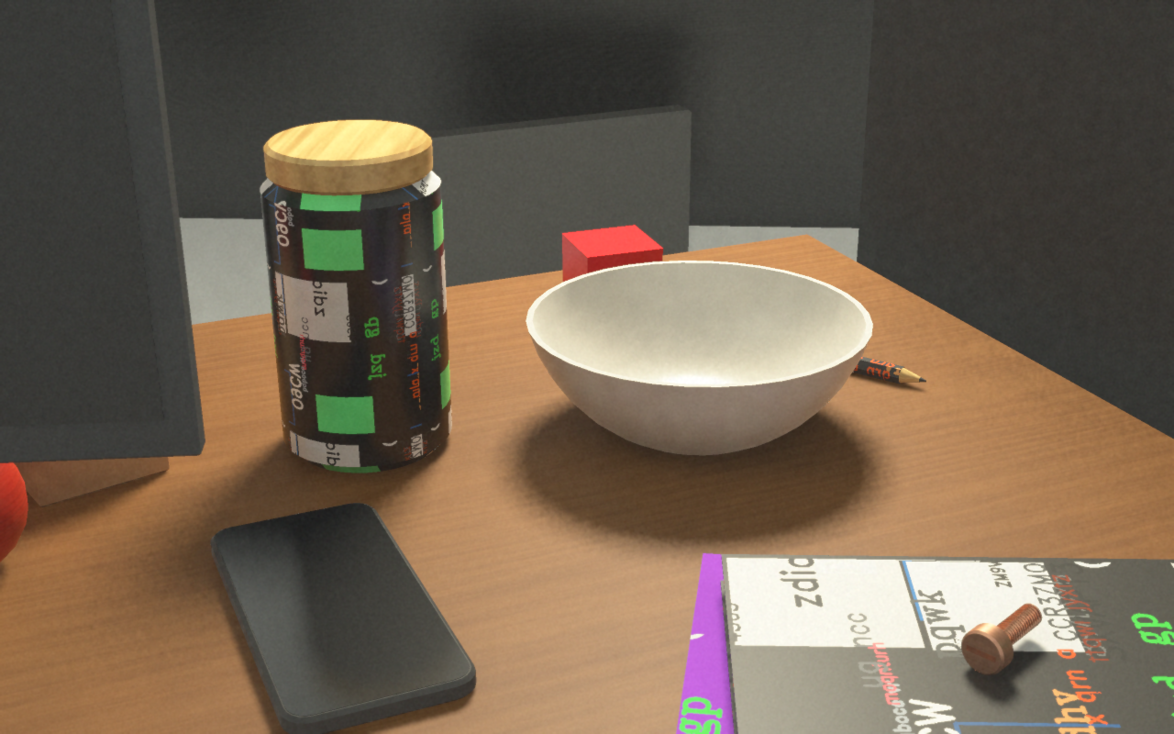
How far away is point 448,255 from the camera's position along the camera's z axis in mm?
2886

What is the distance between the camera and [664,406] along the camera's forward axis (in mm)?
641

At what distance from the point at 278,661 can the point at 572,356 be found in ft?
0.832

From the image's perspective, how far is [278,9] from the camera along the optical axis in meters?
3.366

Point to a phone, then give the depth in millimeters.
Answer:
[338, 619], 552 millimeters

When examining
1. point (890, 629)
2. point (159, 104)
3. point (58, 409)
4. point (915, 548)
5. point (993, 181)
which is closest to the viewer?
point (159, 104)

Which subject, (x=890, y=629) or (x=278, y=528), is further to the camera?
(x=278, y=528)

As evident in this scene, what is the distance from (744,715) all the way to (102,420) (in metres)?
0.207

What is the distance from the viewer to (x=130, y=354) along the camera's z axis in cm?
41.4

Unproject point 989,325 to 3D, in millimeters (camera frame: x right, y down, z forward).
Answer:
(238, -25, 898)

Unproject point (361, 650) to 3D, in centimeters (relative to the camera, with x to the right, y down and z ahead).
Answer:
(-7.9, 10.0, 53.4)

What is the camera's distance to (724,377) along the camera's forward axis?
75.8 cm

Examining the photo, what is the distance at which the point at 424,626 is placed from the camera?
0.548 m

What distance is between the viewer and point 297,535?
1.999 ft

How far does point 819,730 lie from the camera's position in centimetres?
45.1

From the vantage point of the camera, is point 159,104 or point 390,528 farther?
point 390,528

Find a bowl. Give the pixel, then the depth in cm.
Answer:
(698,345), 76.8 cm

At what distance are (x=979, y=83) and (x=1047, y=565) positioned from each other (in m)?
0.411

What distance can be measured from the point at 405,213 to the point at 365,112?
2888mm
